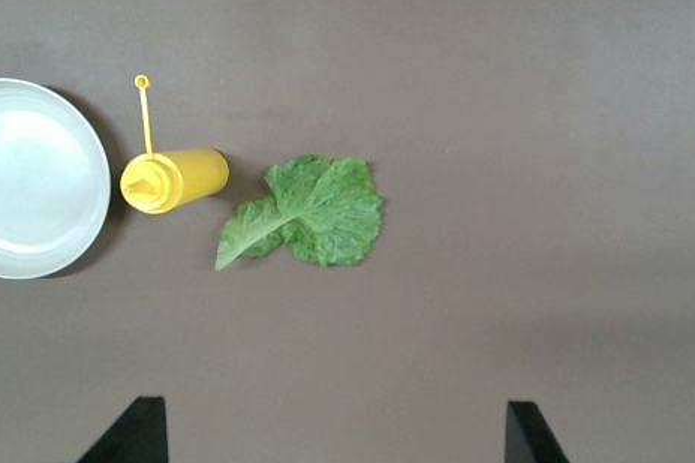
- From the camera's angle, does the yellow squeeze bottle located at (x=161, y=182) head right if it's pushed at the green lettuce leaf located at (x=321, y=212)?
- yes
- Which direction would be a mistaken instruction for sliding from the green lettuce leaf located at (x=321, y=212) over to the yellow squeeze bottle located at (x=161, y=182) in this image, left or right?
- right
